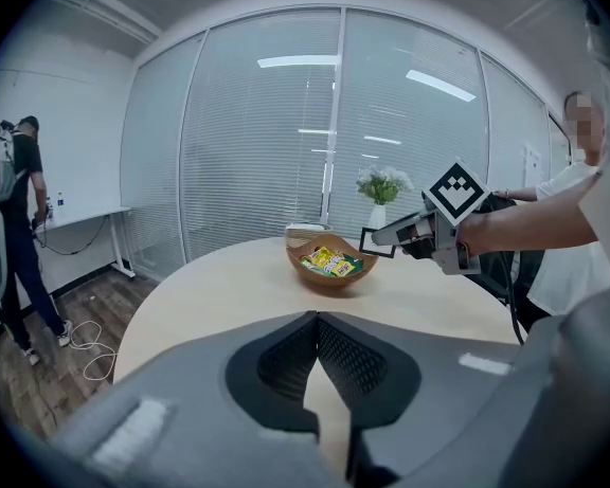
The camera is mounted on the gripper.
> Between the surface at (195, 176) and the surface at (391, 180), which is nearer the lens?
The nearer one is the surface at (391, 180).
> Which is nearer in depth, the surface at (404, 271) or the surface at (300, 183)?
The surface at (404, 271) is nearer.
> Give the depth of the surface at (178, 137) relative to the camera. (in centimeters)
Roughly 86.5 centimeters from the viewpoint.
